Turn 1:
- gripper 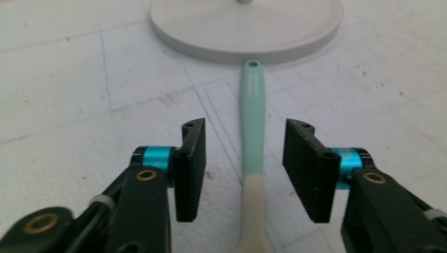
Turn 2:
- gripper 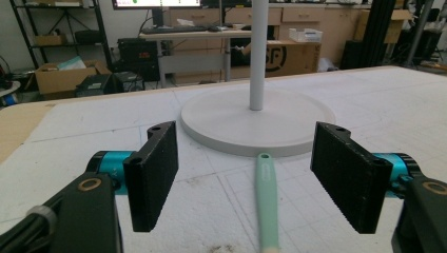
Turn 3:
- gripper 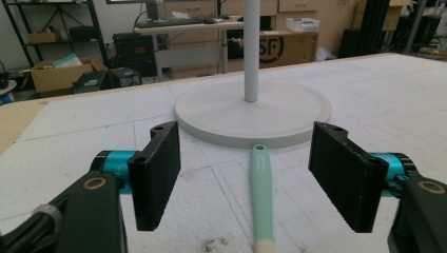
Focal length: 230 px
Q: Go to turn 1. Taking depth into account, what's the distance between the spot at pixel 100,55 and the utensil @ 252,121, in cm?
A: 16.1
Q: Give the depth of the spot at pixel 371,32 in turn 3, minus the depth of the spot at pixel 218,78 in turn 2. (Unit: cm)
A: -127.5
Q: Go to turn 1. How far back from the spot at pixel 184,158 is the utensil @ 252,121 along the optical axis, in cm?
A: 8.1
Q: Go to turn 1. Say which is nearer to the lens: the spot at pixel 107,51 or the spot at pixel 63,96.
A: spot at pixel 63,96
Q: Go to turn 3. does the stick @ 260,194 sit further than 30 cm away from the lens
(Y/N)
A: N
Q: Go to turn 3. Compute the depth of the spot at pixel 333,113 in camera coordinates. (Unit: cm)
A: 30.0
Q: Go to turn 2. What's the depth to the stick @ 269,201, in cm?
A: 17.7
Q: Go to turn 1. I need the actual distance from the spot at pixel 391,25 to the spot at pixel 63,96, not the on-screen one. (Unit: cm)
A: 31.4
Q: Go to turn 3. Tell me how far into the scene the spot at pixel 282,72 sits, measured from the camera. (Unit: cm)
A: 47.5
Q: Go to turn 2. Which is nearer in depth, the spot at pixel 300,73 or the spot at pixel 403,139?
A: spot at pixel 403,139
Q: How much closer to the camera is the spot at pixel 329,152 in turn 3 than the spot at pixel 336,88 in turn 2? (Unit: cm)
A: 34.7
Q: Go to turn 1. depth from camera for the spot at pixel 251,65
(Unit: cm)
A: 19.4
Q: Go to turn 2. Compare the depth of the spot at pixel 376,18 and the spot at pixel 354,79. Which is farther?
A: spot at pixel 376,18
